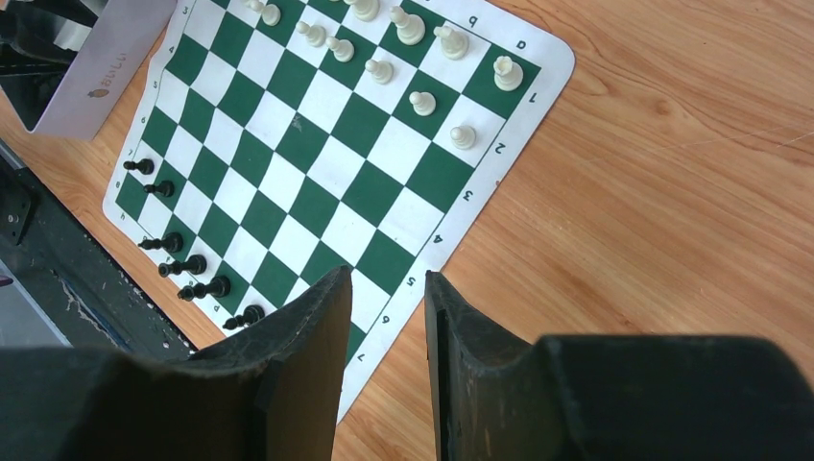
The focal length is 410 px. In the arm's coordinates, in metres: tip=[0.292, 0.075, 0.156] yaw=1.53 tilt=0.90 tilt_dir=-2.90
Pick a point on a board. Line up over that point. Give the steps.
Board: pixel (326, 180)
Going straight down, the gripper lands at: (468, 248)
Offset right in the picture ≈ -0.110 m
Offset up in the picture ≈ 0.052 m
Picture right, in the arm's axes = (cos(yaw), sin(yaw)) = (cos(1.53), sin(1.53)) = (0.041, 0.999)
Picture up, in the arm's axes = (-sin(yaw), cos(yaw)) = (-0.999, 0.041)
Move = offset right × picture right + offset up × picture up = -0.110 × (0.041, 0.999) + 0.052 × (-0.999, 0.041) = (-0.056, -0.108) m
Target = tip + move = (0.292, 0.075) + (-0.056, -0.108) = (0.236, -0.033) m
Length of the move = √((-0.056)² + (-0.108)²) = 0.122 m
Lined up to begin with (within 0.02 m)? 0.122 ≥ 0.02, so no
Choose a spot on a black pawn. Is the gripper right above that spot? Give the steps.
Black pawn: pixel (145, 167)
Going straight down, the gripper lands at: (468, 248)
Offset right in the picture ≈ -0.311 m
Offset up in the picture ≈ 0.072 m
Picture right, in the arm's axes = (cos(yaw), sin(yaw)) = (cos(1.53), sin(1.53)) = (0.041, 0.999)
Picture up, in the arm's axes = (-sin(yaw), cos(yaw)) = (-0.999, 0.041)
Move = offset right × picture right + offset up × picture up = -0.311 × (0.041, 0.999) + 0.072 × (-0.999, 0.041) = (-0.085, -0.308) m
Target = tip + move = (0.292, 0.075) + (-0.085, -0.308) = (0.207, -0.233) m
Length of the move = √((-0.085)² + (-0.308)²) = 0.320 m
Lined up (within 0.02 m)? 0.320 ≥ 0.02, so no
